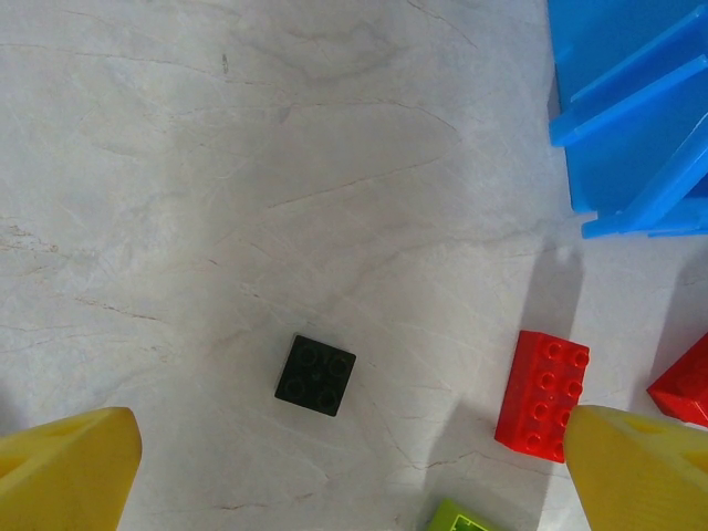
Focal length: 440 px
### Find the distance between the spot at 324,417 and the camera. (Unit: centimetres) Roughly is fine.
23

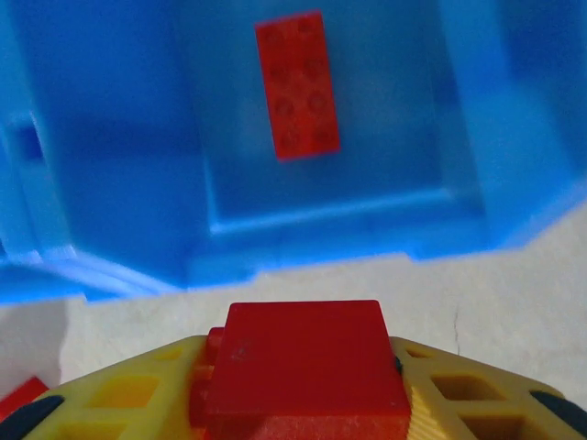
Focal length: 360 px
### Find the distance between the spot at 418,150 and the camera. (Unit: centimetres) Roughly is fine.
19

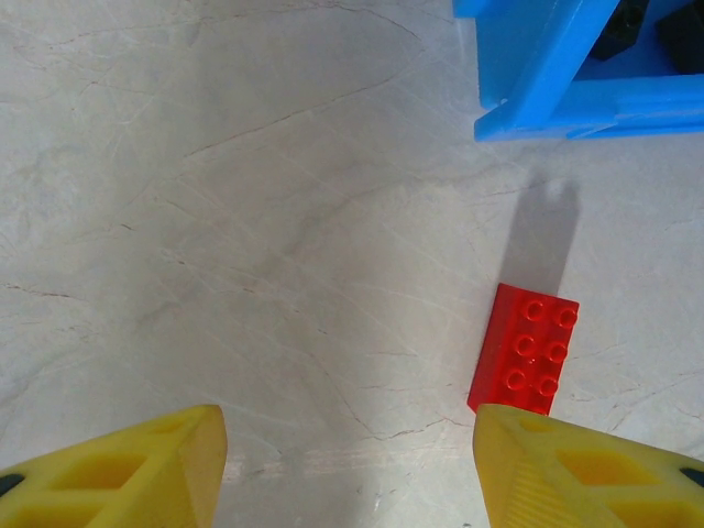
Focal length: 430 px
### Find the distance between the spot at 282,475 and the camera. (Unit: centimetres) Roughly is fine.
21

